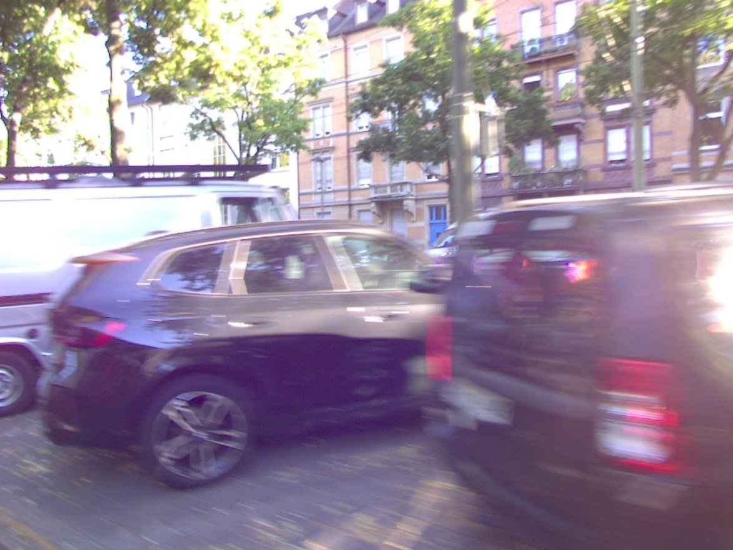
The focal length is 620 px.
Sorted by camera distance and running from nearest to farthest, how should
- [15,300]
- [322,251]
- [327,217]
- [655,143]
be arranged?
[322,251] < [327,217] < [15,300] < [655,143]

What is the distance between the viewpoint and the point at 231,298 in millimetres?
3985

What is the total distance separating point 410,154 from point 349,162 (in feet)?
68.2

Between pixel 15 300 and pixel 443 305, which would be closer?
pixel 443 305

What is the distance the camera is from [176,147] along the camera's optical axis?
52.2 m

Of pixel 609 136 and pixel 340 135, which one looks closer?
pixel 609 136

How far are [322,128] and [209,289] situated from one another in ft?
134

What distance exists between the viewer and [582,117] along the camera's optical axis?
33.0m

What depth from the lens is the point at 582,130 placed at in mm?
33084

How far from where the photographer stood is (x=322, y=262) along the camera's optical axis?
4.25 metres

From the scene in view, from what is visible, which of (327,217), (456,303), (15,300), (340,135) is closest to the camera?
(456,303)

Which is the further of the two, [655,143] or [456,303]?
[655,143]

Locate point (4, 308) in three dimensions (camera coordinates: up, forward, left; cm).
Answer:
(-29, 554, 329)

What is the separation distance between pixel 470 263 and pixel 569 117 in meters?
33.1

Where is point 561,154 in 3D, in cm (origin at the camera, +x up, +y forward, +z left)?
(638, 3401, -1058)

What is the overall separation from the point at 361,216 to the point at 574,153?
31646mm

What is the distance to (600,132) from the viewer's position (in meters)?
32.6

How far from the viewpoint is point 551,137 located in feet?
81.4

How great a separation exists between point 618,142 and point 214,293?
106 ft

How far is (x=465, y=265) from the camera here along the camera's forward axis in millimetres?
3066

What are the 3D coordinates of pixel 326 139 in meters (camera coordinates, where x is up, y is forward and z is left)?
(9.19, 43.03, 2.80)

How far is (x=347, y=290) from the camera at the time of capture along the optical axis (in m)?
4.33

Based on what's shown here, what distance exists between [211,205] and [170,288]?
271 centimetres
